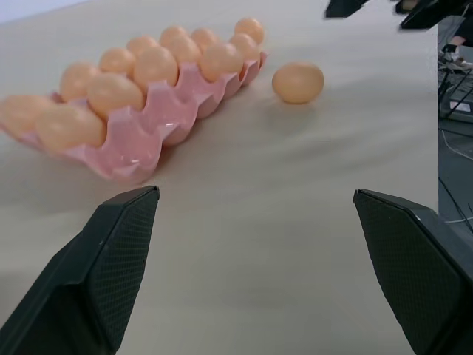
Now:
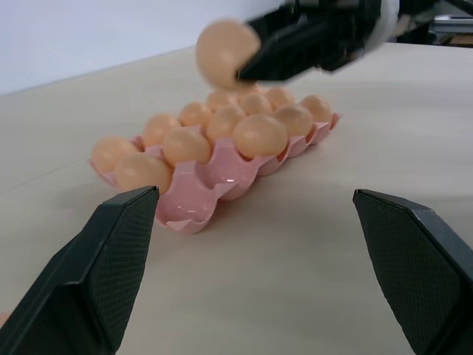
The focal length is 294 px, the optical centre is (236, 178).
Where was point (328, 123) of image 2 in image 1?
[257, 61]
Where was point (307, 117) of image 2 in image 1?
[237, 54]
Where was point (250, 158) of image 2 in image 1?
[187, 101]
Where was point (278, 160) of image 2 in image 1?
[216, 100]
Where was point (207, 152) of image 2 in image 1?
[140, 98]
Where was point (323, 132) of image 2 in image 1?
[253, 71]
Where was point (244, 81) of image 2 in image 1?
moved
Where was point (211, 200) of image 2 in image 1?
[154, 146]
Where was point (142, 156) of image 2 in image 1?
[65, 109]
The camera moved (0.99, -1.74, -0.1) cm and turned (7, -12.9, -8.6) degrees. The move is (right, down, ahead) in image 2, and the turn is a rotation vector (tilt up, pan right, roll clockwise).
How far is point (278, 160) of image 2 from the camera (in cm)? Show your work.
Same point in image 1: (216, 100)
Lens distortion: small
With the camera's turn undone = (216, 100) rotated by (-7, 12.9, 8.6) degrees = (291, 139)
Parallax in y = 139 - 160 = -21 px
Pixels from centre = 139 - 178 = -39 px
Depth = (focal length * move down - pixels from centre * move ahead) / parallax = (294 * (-1.74) - (-39) * (-0.1)) / (-21) = (-511.56 - 3.9) / (-21) = -515.46 / (-21) = 24.5 cm
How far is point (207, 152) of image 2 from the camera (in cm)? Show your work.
Same point in image 1: (140, 98)
Lens distortion: small
With the camera's turn undone = (140, 98) rotated by (-7, 12.9, 8.6) degrees = (220, 130)
Parallax in y = 130 - 152 = -22 px
Pixels from centre = 130 - 178 = -48 px
Depth = (focal length * move down - pixels from centre * move ahead) / parallax = (294 * (-1.74) - (-48) * (-0.1)) / (-22) = (-511.56 - 4.8) / (-22) = -516.36 / (-22) = 23.5 cm
